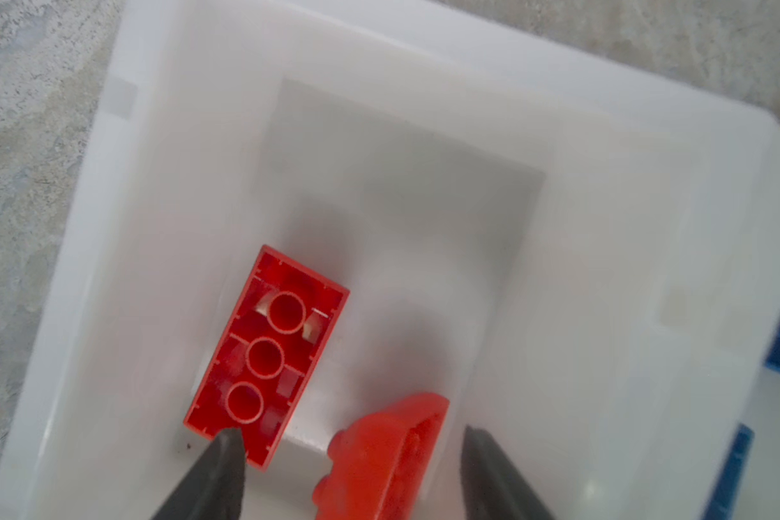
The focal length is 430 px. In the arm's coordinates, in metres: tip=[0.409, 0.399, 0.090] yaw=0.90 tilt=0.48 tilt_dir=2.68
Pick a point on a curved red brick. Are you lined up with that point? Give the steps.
Curved red brick: pixel (382, 482)
Going straight down, the gripper lands at: (368, 351)
Offset right in the picture ≈ 0.006 m
Offset up in the picture ≈ -0.025 m
Picture right, in the arm's axes = (cos(yaw), sin(yaw)) = (cos(0.90), sin(0.90)) = (0.622, 0.783)
Picture up, in the arm's axes = (-sin(yaw), cos(yaw)) = (-0.783, 0.622)
Move = offset right * picture right + offset up * picture up = 0.006 * (0.622, 0.783) + (-0.025) * (-0.783, 0.622) = (0.023, -0.011) m
Target = tip + move = (0.409, 0.399) + (0.023, -0.011) = (0.432, 0.388) m
Distance to move = sqrt(0.023^2 + (-0.011)^2) = 0.025 m
Lined up (within 0.02 m)? 0.025 >= 0.02, so no
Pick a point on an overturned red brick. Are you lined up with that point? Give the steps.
Overturned red brick: pixel (265, 355)
Going straight down, the gripper lands at: (368, 351)
Offset right in the picture ≈ -0.033 m
Offset up in the picture ≈ 0.005 m
Picture right, in the arm's axes = (cos(yaw), sin(yaw)) = (cos(0.90), sin(0.90)) = (0.622, 0.783)
Picture up, in the arm's axes = (-sin(yaw), cos(yaw)) = (-0.783, 0.622)
Move = offset right * picture right + offset up * picture up = -0.033 * (0.622, 0.783) + 0.005 * (-0.783, 0.622) = (-0.024, -0.023) m
Target = tip + move = (0.409, 0.399) + (-0.024, -0.023) = (0.385, 0.376) m
Distance to move = sqrt((-0.024)^2 + (-0.023)^2) = 0.033 m
Lined up (within 0.02 m)? 0.033 >= 0.02, so no
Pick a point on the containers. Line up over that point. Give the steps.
Containers: pixel (142, 105)
Going straight down, the gripper lands at: (368, 351)
Offset right in the picture ≈ -0.040 m
Offset up in the picture ≈ 0.070 m
Picture right, in the arm's axes = (cos(yaw), sin(yaw)) = (cos(0.90), sin(0.90)) = (0.622, 0.783)
Picture up, in the arm's axes = (-sin(yaw), cos(yaw)) = (-0.783, 0.622)
Move = offset right * picture right + offset up * picture up = -0.040 * (0.622, 0.783) + 0.070 * (-0.783, 0.622) = (-0.080, 0.012) m
Target = tip + move = (0.409, 0.399) + (-0.080, 0.012) = (0.329, 0.411) m
Distance to move = sqrt((-0.080)^2 + 0.012^2) = 0.081 m
Already lined up (within 0.02 m)? 0.081 >= 0.02, so no
